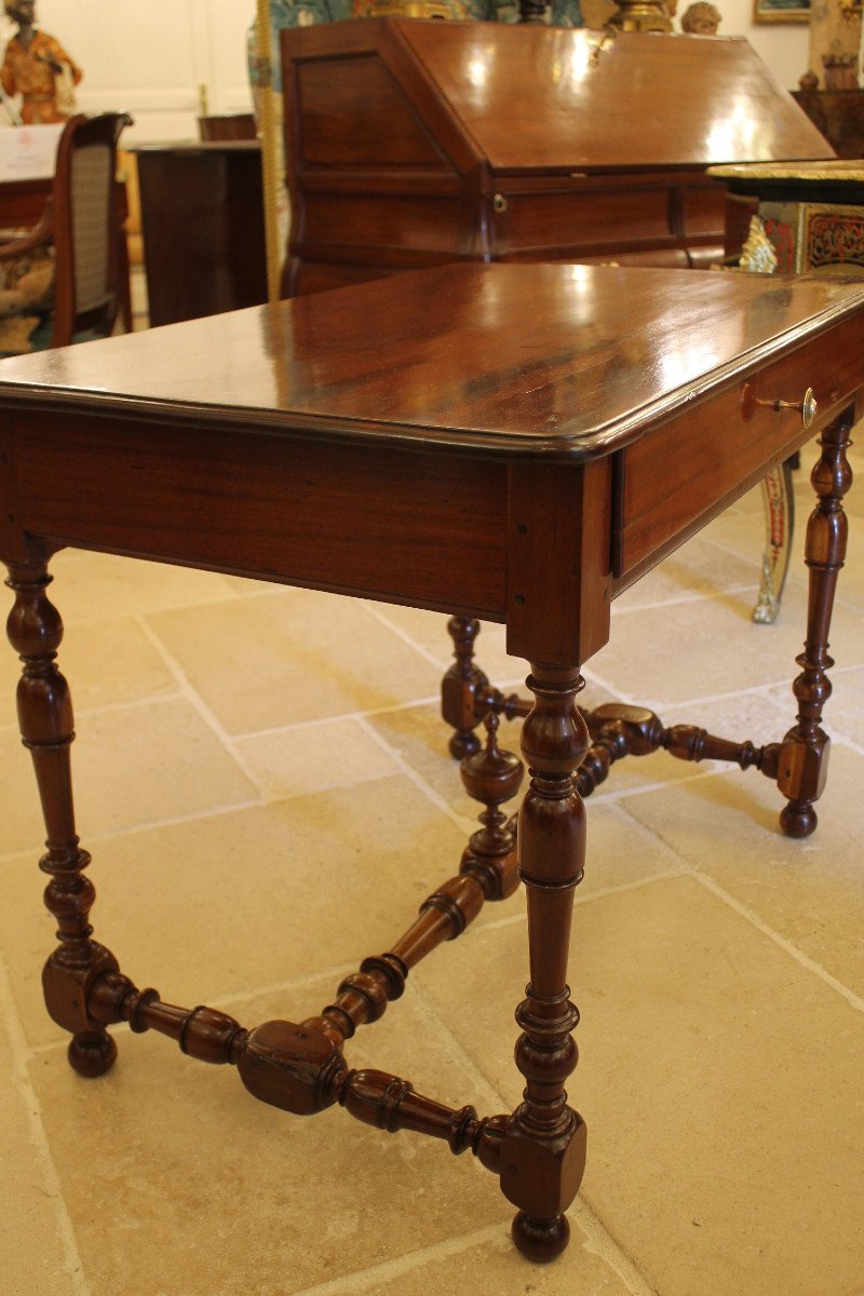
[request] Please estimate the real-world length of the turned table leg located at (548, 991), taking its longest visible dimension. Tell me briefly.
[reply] About 1.7 feet, I think.
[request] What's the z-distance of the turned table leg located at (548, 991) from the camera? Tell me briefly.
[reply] Roughly 6.1 feet.
